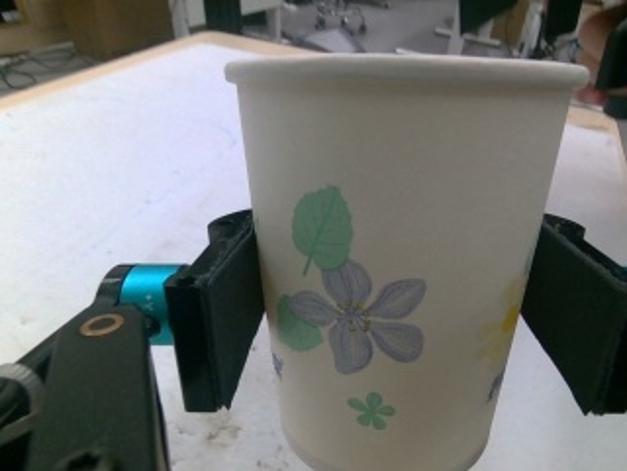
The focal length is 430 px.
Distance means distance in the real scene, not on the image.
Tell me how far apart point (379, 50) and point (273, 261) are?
2.91m

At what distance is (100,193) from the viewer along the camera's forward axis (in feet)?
0.96

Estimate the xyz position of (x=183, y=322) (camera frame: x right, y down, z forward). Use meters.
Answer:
(-0.020, 0.013, 0.067)

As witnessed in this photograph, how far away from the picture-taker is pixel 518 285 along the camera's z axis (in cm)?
7.2

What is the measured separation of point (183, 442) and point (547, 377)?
16.0cm

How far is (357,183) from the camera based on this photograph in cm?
6.0

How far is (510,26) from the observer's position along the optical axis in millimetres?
2847

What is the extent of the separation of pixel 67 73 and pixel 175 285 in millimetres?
2554

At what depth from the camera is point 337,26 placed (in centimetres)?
297.4

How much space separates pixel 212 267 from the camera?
7.0cm

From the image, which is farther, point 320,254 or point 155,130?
point 155,130

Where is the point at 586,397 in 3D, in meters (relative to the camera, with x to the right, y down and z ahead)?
(0.046, 0.027, 0.067)

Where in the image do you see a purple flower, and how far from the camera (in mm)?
[396, 299], 66 mm

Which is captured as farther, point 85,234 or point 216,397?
point 85,234

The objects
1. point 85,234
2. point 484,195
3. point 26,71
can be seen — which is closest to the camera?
point 484,195

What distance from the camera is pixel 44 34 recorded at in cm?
243.6

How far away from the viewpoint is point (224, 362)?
7.1 cm

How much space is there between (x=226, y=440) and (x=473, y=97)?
15.9cm
